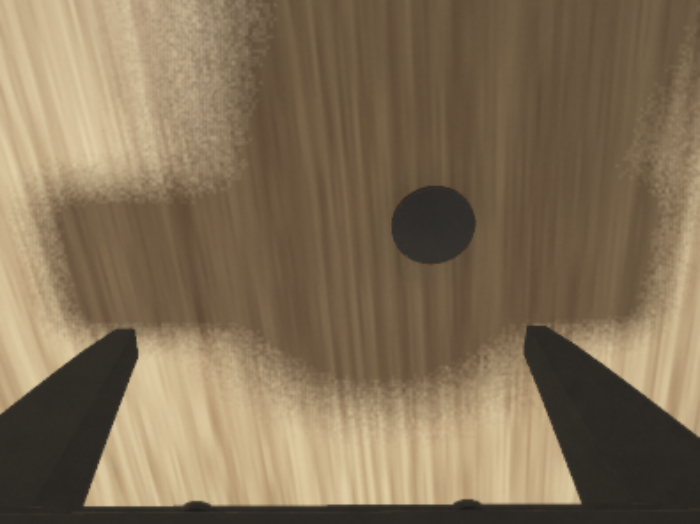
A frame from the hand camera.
### Let me check the distance from the coin at pixel (433,225) to the surface at (346,50).
roughly 4.7cm

### Let me check the distance from the surface at (642,163) to the surface at (185,146).
roughly 10.9cm

### Let me check the distance from the surface at (326,105) to the surface at (59,195).
roughly 6.9cm

